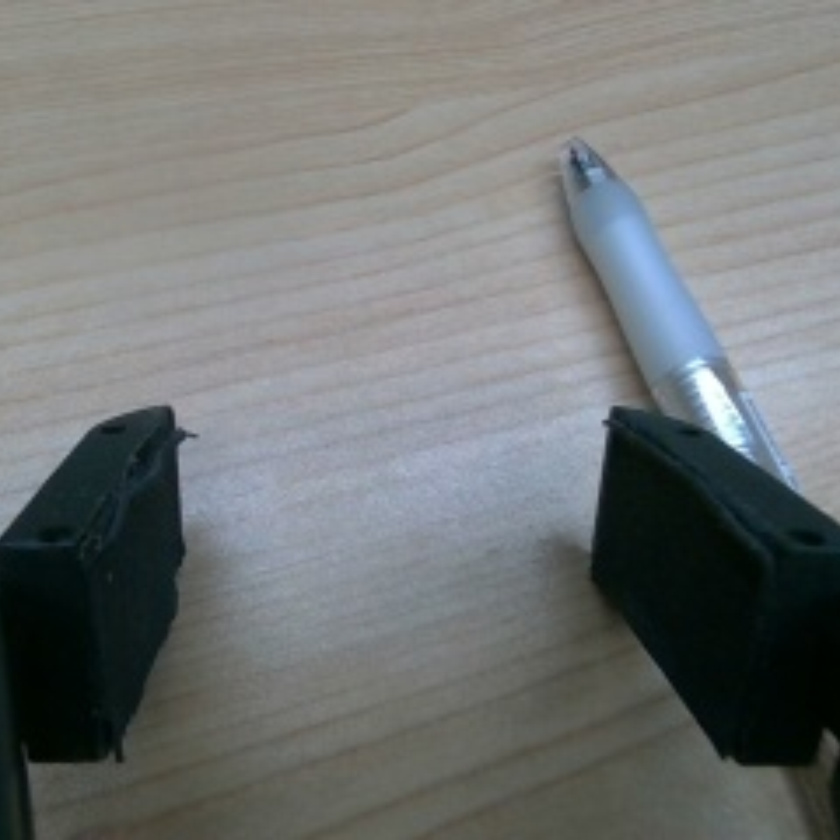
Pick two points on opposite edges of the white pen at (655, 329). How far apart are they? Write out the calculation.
True span ≈ 1.1 cm
Opposite edges: (631, 343), (695, 307)
Span in the image = sqrt((695 - 631)^2 + (343 - 307)^2) = 73 px
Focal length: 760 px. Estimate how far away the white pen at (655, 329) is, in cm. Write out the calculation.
Depth = focal length * true span / span in the image = 760 * 1.1 / 73 = 11.5 cm
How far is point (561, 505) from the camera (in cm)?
11.1
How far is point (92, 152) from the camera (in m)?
0.15
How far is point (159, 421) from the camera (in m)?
0.09
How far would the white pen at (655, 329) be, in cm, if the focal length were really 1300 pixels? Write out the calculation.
Depth = focal length * true span / span in the image = 1300 * 1.1 / 73 = 19.6 cm
